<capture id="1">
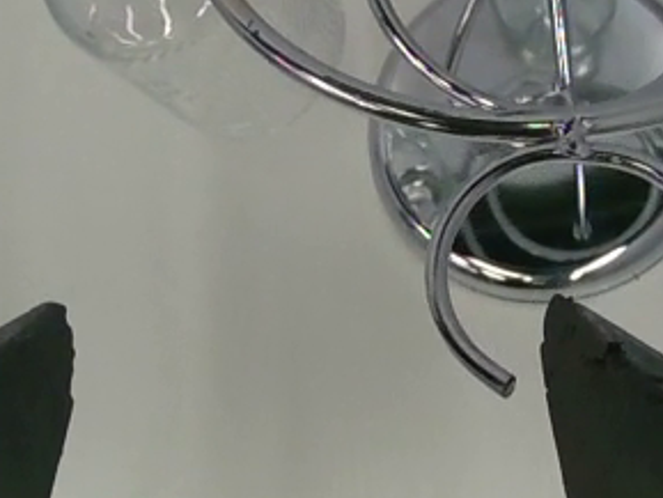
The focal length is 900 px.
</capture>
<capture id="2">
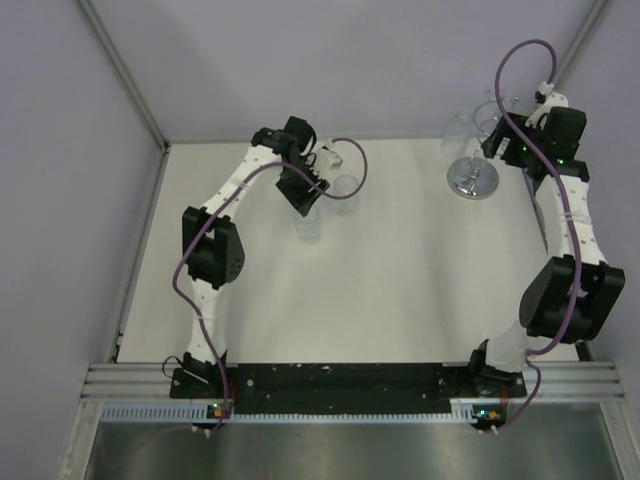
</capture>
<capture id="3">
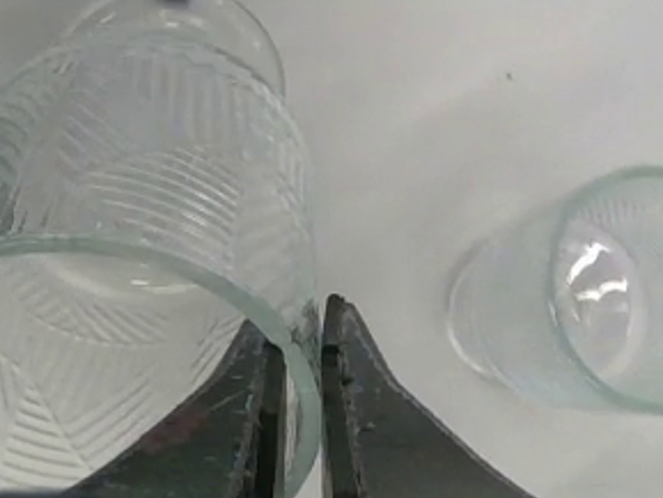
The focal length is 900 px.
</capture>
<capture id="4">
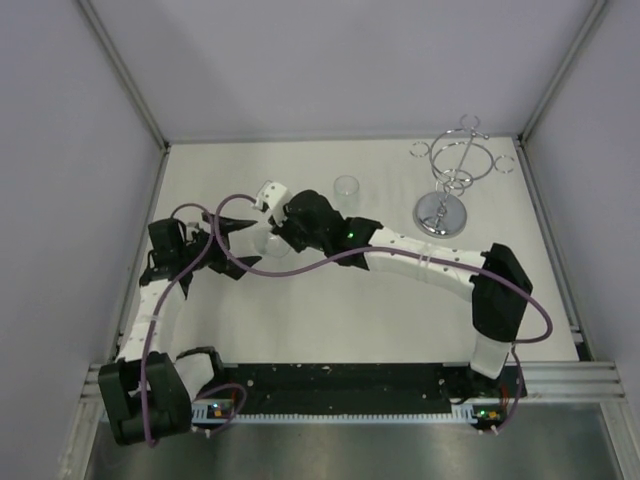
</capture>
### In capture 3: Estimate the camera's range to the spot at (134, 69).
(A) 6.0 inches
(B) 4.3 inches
(A) 6.0 inches

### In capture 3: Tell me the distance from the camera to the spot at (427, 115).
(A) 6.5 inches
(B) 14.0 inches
(B) 14.0 inches

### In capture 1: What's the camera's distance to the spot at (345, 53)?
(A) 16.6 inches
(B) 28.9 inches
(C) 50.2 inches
(A) 16.6 inches

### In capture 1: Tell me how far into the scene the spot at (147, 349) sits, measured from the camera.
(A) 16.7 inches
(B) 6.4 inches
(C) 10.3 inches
(A) 16.7 inches

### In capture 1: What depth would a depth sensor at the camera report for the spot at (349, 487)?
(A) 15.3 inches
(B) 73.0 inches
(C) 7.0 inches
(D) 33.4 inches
(A) 15.3 inches

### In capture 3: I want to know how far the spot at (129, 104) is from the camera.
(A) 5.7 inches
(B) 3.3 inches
(A) 5.7 inches

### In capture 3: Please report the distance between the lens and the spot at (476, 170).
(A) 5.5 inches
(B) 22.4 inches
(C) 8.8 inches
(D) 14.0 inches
(D) 14.0 inches

